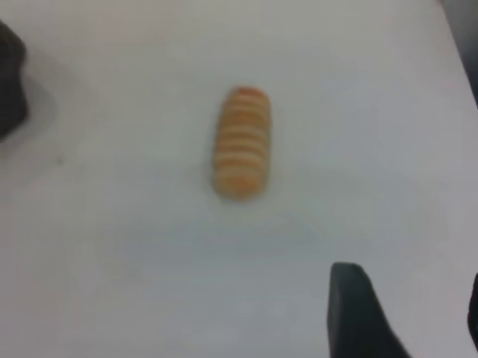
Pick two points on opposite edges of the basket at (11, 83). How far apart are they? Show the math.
Real size ≈ 11.3 cm
Opposite edges: (13, 32), (13, 130)
Size in pixels = 130 - 32 = 98 px
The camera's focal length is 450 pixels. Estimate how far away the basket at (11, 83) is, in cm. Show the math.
Distance from the camera = focal length · real size / size in pixels = 450 · 11.3 / 98 = 51.9 cm
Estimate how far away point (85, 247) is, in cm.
48.0
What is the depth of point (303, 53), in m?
0.631
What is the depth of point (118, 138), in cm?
55.3
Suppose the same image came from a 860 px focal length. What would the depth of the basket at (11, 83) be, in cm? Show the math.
Distance from the camera = focal length · real size / size in pixels = 860 · 11.3 / 98 = 99.2 cm
